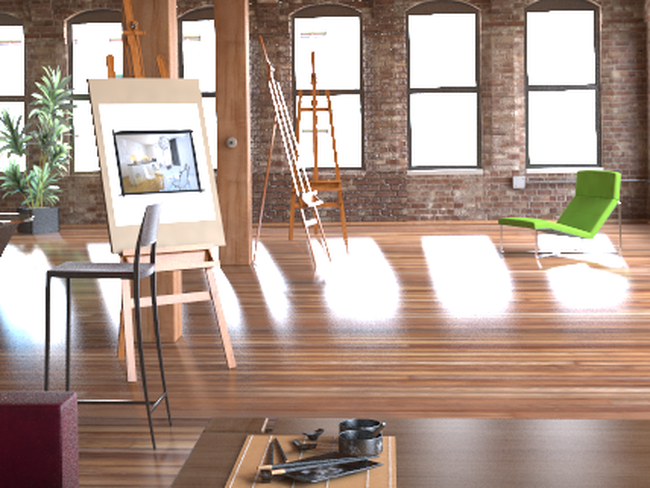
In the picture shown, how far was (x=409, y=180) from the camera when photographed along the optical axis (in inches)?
676

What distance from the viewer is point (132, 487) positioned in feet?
16.1

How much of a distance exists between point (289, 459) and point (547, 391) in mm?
3734

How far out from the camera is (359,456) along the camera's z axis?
3045 mm

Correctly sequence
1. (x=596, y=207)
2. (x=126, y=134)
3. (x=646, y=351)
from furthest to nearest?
(x=596, y=207) → (x=646, y=351) → (x=126, y=134)

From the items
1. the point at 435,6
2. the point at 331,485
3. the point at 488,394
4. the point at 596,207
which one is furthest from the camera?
the point at 435,6

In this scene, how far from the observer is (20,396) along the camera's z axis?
3544mm

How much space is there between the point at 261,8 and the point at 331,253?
4608mm

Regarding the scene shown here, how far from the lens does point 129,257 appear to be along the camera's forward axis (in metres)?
7.00

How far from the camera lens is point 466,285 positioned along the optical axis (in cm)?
1082

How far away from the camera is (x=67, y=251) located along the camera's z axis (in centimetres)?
1410

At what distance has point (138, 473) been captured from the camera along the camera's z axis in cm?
510

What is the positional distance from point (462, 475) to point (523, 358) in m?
4.66

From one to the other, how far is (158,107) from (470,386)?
2.23m

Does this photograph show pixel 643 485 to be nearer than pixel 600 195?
Yes

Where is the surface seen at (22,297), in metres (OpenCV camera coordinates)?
(-2.34, 0.41, 10.35)

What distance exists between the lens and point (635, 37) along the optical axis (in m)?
16.9

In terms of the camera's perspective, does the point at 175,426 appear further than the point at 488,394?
No

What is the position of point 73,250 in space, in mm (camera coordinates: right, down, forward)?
(-2681, 65, 14266)

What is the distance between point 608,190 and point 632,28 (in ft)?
14.8

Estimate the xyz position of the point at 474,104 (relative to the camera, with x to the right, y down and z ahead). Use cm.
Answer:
(190, -179, 1722)

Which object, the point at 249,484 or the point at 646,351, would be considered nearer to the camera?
the point at 249,484

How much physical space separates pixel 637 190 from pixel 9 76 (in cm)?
821
